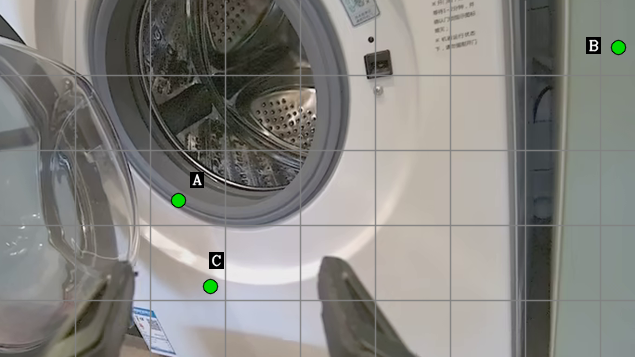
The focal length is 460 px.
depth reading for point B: 36.0 cm
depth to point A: 59.9 cm
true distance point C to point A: 13.9 cm
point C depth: 64.2 cm
